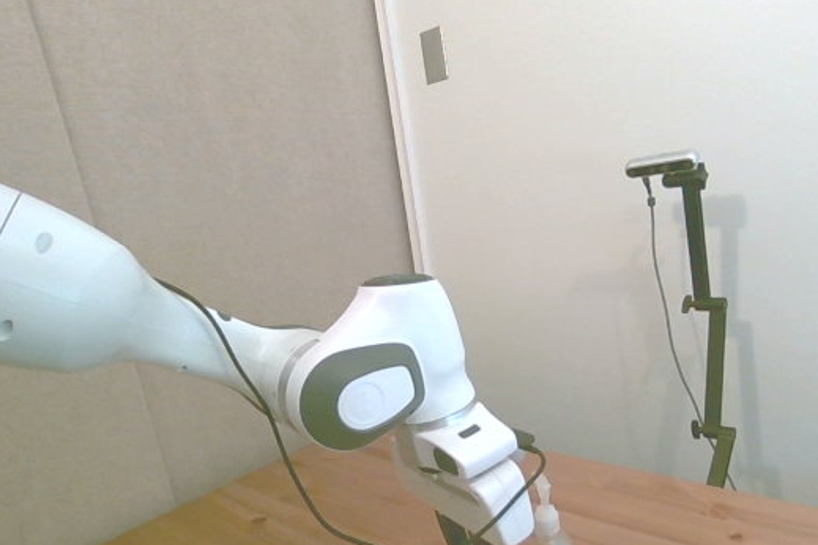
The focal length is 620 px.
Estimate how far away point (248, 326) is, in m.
0.57
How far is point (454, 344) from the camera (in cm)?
56.4
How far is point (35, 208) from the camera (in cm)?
37.9
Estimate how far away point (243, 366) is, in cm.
56.9
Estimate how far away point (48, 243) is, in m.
0.37
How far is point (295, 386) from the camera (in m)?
0.50
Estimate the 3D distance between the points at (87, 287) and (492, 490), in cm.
34.4
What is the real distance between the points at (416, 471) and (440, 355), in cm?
16.8
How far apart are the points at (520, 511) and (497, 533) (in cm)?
2.9
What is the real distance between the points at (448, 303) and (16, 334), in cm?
32.1
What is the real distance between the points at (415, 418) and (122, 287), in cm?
26.2
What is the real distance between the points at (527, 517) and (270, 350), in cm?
28.2
